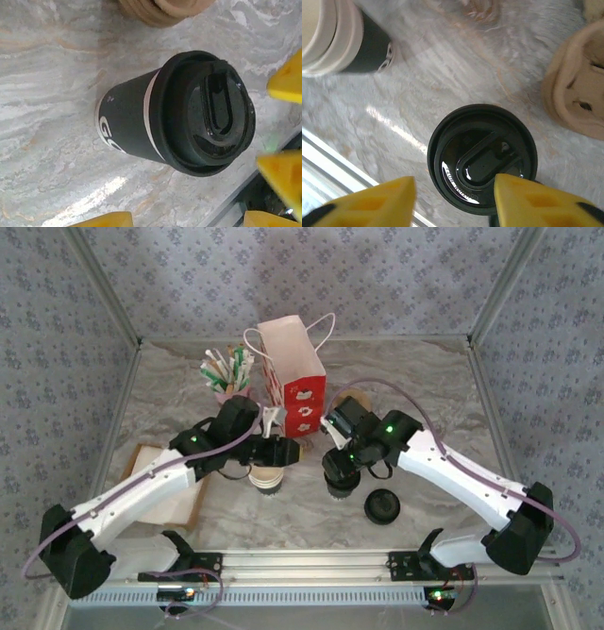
the spot at (71, 31) or the spot at (175, 101) in front:
the spot at (175, 101)
more remote of the spot at (272, 201) and the table located at (17, 74):
the spot at (272, 201)
camera-to-spot at (194, 99) distance:
20 cm
